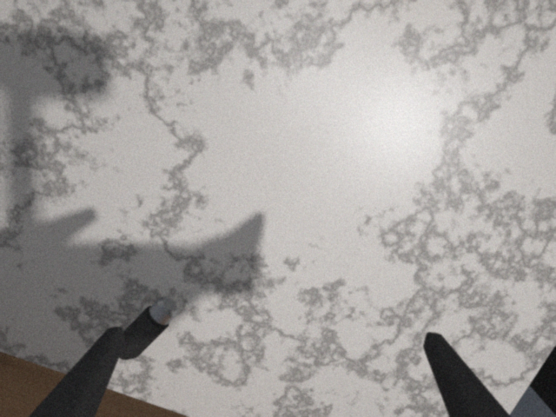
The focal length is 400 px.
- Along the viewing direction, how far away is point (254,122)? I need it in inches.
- Around 10.4 in.
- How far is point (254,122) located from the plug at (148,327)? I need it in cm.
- Around 15.9 cm.
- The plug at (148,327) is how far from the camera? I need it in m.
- Its depth is about 0.278 m.
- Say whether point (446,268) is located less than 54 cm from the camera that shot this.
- yes
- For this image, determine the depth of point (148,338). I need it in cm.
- That's 28.2 cm.
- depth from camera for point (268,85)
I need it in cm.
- Estimated at 25.7 cm.
